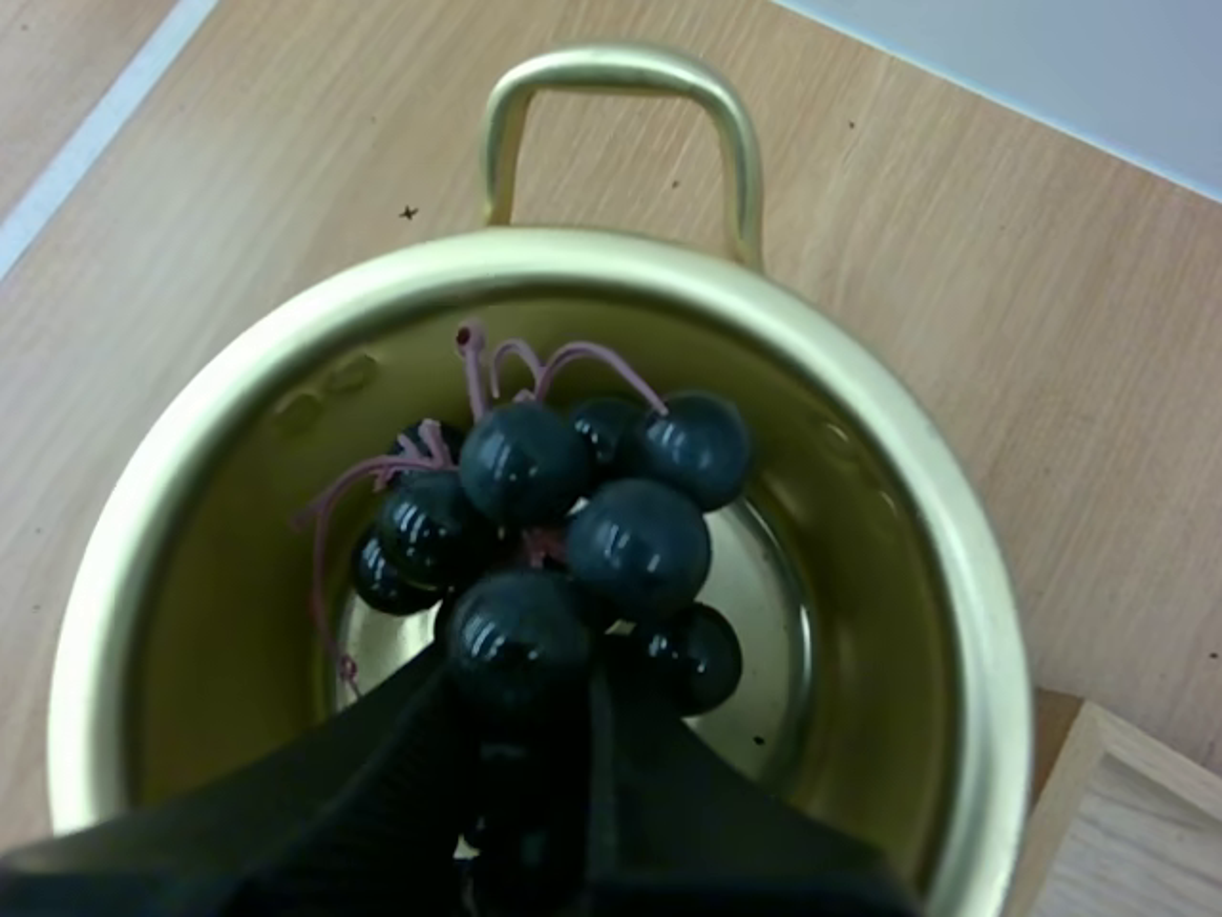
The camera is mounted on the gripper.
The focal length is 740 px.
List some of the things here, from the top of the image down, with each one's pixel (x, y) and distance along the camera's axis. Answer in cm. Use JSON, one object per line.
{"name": "gold metal pot", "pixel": [862, 577], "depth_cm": 15.2}
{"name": "wooden box", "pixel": [1121, 824], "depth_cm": 16.9}

